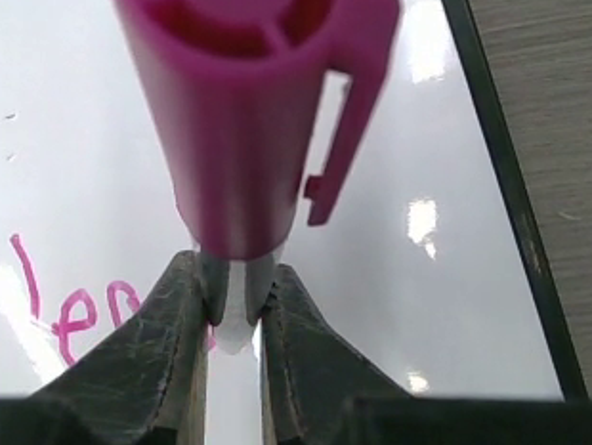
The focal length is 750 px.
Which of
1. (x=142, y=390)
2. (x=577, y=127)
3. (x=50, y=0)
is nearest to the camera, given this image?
(x=142, y=390)

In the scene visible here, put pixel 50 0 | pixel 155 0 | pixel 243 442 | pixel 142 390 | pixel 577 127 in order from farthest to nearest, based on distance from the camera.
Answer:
pixel 577 127
pixel 243 442
pixel 50 0
pixel 142 390
pixel 155 0

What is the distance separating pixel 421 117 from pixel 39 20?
0.092 m

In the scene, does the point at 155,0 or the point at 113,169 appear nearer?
the point at 155,0

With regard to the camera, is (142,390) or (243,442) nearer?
(142,390)

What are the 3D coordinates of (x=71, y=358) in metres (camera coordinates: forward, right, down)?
(0.196, -0.060, 0.036)

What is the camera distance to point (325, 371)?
9.0cm

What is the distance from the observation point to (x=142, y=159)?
0.590ft

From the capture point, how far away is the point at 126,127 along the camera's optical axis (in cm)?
17.7

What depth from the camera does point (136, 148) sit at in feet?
0.587

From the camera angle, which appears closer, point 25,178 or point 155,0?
point 155,0

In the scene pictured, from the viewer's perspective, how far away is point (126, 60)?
17.3 centimetres

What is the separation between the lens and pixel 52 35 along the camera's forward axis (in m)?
0.172

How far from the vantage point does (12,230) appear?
0.187m

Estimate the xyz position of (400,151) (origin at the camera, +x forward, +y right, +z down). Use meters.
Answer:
(0.176, 0.024, -0.017)

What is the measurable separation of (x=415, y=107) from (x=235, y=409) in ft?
0.295

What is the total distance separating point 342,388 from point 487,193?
105 mm

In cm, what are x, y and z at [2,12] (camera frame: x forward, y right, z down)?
(17.1, -7.0, -5.0)

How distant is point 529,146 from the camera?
319 millimetres

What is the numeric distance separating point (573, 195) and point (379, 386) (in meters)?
0.247

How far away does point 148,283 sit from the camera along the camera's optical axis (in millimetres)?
189

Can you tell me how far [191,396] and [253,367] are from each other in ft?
0.340

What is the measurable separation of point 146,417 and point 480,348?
0.431 ft
